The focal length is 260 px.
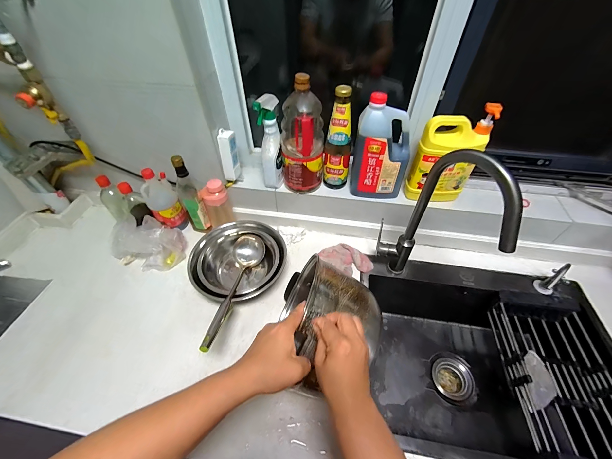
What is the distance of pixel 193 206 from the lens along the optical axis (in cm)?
76.4

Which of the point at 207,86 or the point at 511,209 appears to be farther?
the point at 207,86

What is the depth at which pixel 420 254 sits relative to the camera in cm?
78.2

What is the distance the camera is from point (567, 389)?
0.599 m

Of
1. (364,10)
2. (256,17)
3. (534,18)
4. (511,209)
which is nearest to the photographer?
(511,209)

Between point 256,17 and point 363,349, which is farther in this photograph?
point 256,17

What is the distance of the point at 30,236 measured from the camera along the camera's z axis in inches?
31.26

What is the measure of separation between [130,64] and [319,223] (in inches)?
28.35

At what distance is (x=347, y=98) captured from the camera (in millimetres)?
594

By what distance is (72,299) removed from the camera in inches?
25.48

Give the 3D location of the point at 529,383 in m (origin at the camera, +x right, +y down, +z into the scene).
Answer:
(0.502, 0.348, 0.587)

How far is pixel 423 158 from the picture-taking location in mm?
631

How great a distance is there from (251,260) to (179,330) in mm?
241

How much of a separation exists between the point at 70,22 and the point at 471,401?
1345mm

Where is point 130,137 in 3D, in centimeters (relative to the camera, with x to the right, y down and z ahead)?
(-55.9, -29.3, 82.9)

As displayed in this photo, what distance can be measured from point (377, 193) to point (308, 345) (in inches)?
18.39

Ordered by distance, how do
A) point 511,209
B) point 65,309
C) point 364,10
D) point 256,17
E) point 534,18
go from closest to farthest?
point 511,209
point 534,18
point 65,309
point 364,10
point 256,17

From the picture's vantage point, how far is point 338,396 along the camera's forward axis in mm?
300

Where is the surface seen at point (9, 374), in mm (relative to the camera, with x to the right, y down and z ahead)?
(-640, 313, 561)

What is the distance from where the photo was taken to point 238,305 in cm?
65.0

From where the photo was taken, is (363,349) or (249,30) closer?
(363,349)

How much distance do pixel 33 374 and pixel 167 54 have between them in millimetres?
905

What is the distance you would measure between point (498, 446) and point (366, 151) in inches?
31.49
